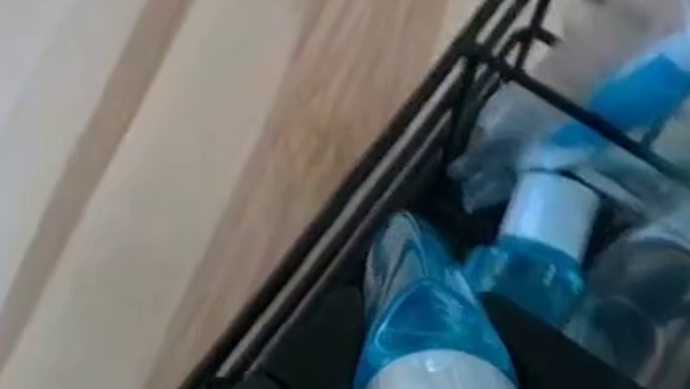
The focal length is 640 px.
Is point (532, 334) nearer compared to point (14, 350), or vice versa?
point (532, 334)

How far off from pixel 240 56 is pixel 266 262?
0.246 ft

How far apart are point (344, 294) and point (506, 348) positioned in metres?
0.030

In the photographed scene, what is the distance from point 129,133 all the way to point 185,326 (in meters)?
0.070

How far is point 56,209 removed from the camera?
21.6 cm

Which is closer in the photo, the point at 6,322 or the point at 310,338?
the point at 310,338

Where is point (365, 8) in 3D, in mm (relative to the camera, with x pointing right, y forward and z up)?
(8, 232, 66)

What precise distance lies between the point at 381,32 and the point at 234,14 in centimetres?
5.3

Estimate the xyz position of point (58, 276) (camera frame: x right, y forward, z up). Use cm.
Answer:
(-9.3, 21.0, -2.7)

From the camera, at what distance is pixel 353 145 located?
0.217m

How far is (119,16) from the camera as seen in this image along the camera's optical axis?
237mm

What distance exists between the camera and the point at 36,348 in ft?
0.666

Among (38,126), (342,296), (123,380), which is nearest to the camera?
(342,296)

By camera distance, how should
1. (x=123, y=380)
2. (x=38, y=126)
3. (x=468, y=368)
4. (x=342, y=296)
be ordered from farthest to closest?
(x=38, y=126), (x=123, y=380), (x=342, y=296), (x=468, y=368)

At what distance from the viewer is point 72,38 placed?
236mm

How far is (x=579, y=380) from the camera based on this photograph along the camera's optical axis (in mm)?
72

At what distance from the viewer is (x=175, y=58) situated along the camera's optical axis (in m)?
0.231

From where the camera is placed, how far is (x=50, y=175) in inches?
8.67

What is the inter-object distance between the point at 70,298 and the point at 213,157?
64 millimetres

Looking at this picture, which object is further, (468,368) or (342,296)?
(342,296)

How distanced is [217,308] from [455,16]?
12.9cm

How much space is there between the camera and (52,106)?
0.228 m

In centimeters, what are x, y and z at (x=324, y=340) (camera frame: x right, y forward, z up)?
(-0.3, 8.4, -1.9)
